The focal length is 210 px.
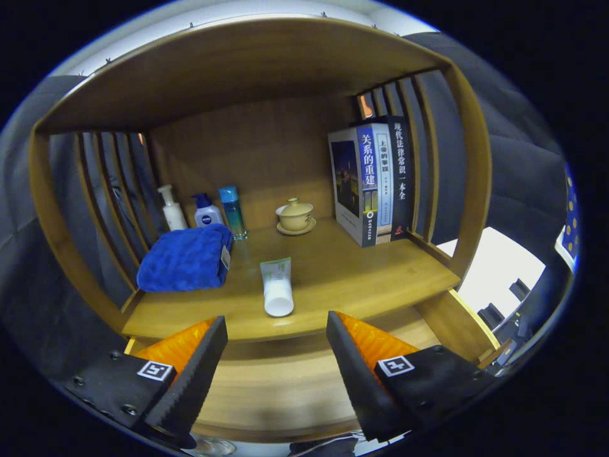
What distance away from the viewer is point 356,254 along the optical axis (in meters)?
0.38

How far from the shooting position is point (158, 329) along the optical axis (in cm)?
22.1

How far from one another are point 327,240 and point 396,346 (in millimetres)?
360

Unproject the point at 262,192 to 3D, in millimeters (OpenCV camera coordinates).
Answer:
(-105, -106, 515)

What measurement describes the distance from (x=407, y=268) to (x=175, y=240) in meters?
0.46

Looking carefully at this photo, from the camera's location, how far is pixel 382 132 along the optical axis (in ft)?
1.01

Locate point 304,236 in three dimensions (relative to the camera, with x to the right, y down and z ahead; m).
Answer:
(0.000, 0.021, 0.476)

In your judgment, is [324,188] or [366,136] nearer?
[366,136]

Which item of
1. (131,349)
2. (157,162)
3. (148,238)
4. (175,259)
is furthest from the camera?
(157,162)

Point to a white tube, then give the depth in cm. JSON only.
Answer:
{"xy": [277, 289], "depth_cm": 26.1}

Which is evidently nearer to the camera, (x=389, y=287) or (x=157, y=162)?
(x=389, y=287)

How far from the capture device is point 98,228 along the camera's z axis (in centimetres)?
21.4

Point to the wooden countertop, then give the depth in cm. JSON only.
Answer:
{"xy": [347, 278], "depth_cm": 31.8}

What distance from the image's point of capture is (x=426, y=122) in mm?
255

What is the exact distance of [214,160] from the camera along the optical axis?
45.2 cm

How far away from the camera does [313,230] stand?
1.647 ft

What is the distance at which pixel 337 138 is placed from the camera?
0.40 meters

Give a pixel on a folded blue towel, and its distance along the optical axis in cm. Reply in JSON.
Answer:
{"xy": [186, 259], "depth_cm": 32.0}

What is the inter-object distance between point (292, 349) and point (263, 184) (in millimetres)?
431

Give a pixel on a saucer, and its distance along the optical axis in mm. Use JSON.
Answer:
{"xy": [306, 230], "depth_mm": 473}

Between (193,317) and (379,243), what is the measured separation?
1.215 feet
